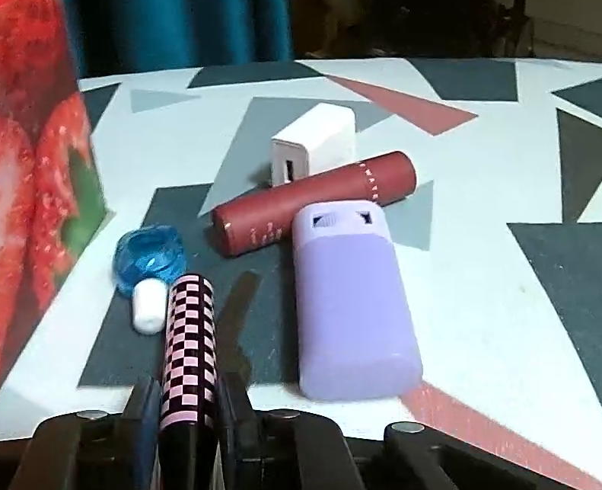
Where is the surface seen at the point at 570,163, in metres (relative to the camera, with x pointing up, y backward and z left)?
(0.050, -0.324, -0.170)

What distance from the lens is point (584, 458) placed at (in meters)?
0.164

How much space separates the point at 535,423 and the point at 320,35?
0.889 metres

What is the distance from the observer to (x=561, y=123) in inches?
14.63

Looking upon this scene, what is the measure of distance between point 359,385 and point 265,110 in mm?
255

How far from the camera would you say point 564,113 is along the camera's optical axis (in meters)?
0.385

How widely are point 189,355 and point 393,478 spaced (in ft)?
0.215

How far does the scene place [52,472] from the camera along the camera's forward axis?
2.69 inches

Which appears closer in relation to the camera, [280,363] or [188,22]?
[280,363]

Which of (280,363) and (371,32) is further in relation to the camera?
(371,32)

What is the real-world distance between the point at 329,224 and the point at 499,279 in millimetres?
80

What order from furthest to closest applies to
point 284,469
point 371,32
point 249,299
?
point 371,32
point 249,299
point 284,469

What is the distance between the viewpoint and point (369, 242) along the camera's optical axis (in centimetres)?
22.5

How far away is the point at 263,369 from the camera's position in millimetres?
200

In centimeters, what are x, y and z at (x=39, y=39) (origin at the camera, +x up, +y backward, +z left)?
(8.6, -20.4, 10.3)

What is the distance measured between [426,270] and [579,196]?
0.121 metres

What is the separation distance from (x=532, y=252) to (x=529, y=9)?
92.3cm

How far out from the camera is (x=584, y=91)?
428 mm

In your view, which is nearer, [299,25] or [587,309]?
[587,309]

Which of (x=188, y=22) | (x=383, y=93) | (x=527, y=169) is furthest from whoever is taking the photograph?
(x=188, y=22)

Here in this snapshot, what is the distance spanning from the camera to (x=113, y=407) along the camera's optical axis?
0.186 m

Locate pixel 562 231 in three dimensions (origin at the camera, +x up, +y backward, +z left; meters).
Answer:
(0.007, -0.267, -0.134)

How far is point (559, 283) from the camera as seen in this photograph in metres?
0.235
